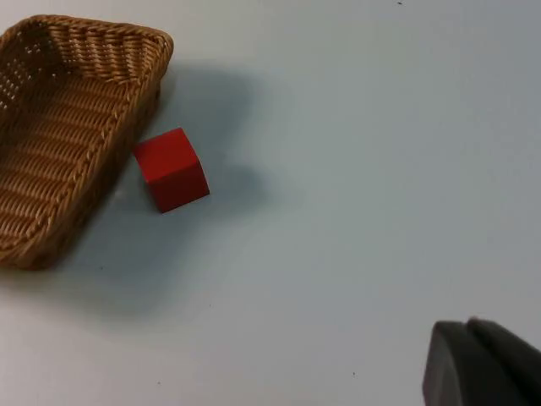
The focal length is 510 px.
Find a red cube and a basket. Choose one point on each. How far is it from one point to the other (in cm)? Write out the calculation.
Red cube: pixel (170, 164), depth ≈ 44.9 cm
Basket: pixel (79, 79), depth ≈ 58.5 cm
Gap across the image ≈ 16.8 cm
Depth gap = 58.5 - 44.9 = 13.6 cm
Straight-line distance = sqrt(gap across the image^2 + depth gap^2) = sqrt(16.8^2 + 13.6^2) = 21.6 cm
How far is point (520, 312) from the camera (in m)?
0.40
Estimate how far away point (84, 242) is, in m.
0.47
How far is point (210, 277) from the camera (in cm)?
43.8
